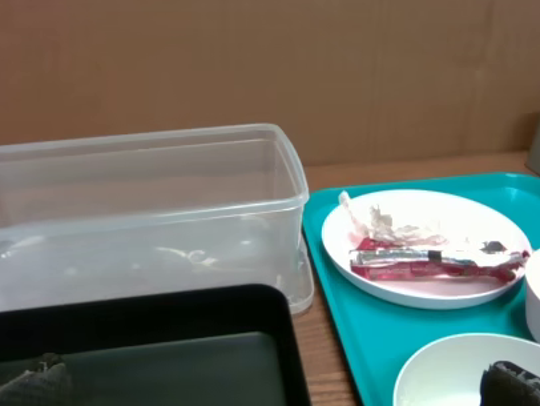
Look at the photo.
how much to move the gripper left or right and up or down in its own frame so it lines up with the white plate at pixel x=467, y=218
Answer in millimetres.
Right: 197 mm; down: 118 mm
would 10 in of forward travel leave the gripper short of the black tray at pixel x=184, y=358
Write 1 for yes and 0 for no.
0
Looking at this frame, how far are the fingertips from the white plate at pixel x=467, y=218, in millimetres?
407 mm
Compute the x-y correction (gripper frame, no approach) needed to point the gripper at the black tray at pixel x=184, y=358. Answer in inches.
Left: 2.7 in; down: 6.0 in
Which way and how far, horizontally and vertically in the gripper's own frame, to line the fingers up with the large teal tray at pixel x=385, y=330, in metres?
Right: 0.082 m; down: 0.145 m
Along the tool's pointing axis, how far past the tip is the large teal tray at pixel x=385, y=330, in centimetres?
19.2 cm
